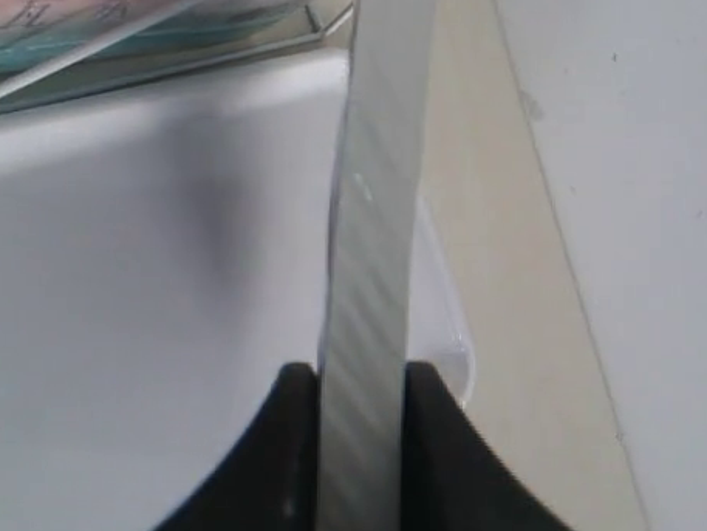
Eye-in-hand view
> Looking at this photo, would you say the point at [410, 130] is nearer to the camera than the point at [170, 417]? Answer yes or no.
yes
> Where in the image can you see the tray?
[101, 279]
